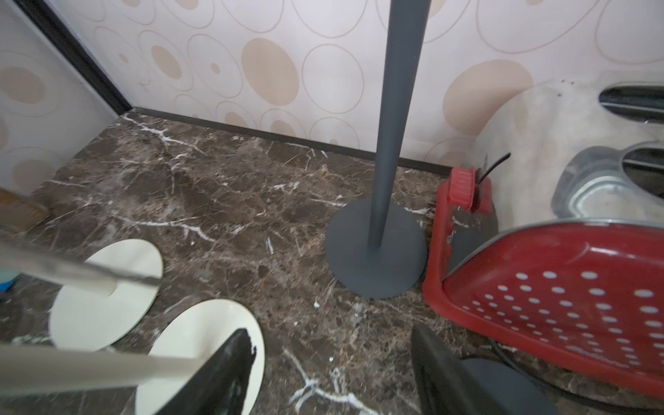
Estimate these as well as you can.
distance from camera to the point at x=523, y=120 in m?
0.187
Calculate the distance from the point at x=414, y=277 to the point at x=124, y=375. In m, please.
0.282
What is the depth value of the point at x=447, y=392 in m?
0.067
